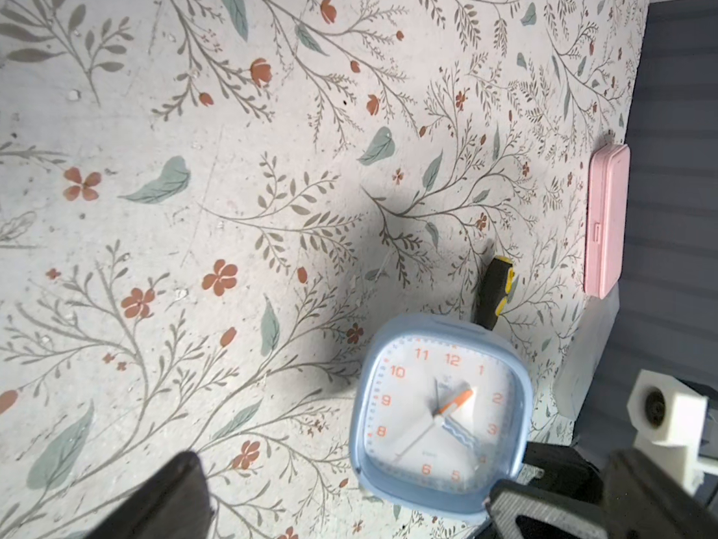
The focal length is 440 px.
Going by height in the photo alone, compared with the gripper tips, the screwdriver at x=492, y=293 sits higher.
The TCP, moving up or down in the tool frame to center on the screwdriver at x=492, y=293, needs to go 0.138 m down.
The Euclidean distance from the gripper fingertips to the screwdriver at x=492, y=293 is 0.304 m.
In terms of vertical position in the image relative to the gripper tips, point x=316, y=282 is further up.
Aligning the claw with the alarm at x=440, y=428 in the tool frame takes 0.021 m right and 0.102 m down.
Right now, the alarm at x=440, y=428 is 0.141 m from the gripper tips.
